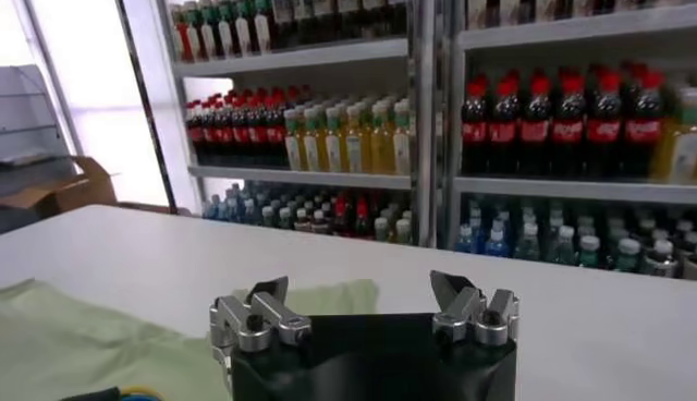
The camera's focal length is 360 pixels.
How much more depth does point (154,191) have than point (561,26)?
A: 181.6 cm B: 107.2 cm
A: 181.6 cm
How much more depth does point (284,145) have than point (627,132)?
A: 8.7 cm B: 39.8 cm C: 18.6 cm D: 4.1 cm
B: 39.8 cm
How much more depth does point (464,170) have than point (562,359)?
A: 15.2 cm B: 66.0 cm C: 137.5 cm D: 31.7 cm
B: 66.0 cm
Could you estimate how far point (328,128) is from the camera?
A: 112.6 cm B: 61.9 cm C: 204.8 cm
A: 112.6 cm
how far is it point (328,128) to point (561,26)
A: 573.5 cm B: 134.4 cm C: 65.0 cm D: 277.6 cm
C: 65.0 cm
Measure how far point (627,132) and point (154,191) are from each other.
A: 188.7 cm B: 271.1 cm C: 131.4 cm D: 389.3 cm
B: 271.1 cm
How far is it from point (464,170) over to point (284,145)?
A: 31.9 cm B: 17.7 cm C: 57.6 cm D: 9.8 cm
C: 57.6 cm
